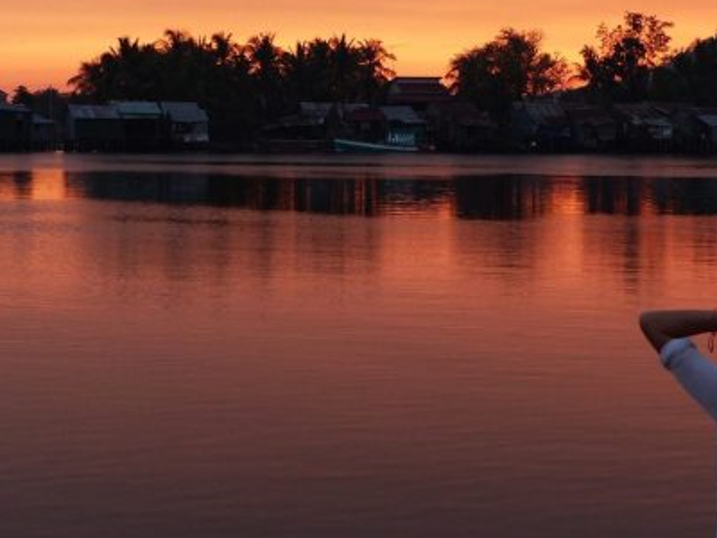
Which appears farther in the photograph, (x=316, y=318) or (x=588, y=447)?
(x=316, y=318)

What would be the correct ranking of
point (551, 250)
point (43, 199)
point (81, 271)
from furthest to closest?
point (43, 199), point (551, 250), point (81, 271)

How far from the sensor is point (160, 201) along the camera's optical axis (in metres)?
60.4

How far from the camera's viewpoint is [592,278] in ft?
104

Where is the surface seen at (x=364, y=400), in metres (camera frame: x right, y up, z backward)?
(0.08, -1.52, -17.68)

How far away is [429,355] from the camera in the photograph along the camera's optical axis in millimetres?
21157

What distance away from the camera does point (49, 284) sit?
3025cm

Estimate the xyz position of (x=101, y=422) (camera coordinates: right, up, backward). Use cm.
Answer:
(-273, -161, -1630)

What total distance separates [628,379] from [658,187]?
195 feet

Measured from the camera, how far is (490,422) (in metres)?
16.4

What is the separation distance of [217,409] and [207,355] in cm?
399

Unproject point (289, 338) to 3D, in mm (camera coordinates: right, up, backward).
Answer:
(-1031, -1026, -22858)

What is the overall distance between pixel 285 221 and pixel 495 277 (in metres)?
18.0

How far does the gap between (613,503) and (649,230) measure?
3380cm

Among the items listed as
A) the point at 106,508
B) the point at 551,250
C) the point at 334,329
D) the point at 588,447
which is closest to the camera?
the point at 106,508

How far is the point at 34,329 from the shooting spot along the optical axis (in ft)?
78.5

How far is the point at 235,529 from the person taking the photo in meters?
12.1

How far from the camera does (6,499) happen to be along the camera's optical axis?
42.6 ft

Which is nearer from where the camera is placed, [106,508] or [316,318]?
[106,508]

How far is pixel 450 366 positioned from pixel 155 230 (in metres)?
25.6

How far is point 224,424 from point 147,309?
1018cm

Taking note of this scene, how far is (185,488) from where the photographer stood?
13.4 m

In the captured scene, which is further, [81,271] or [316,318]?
[81,271]
